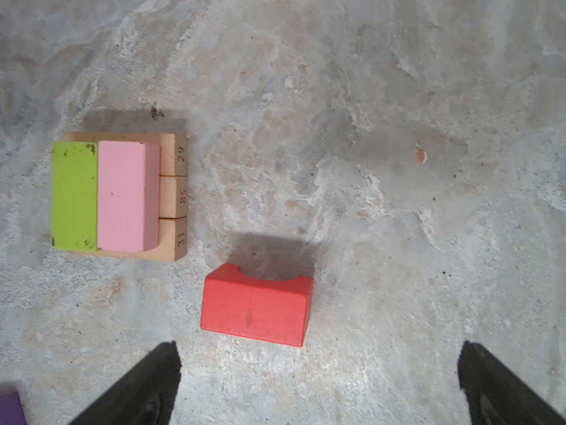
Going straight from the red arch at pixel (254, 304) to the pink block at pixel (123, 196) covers 9.6 cm.
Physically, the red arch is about 6.2 cm in length.
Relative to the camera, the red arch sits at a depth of 16.8 cm.
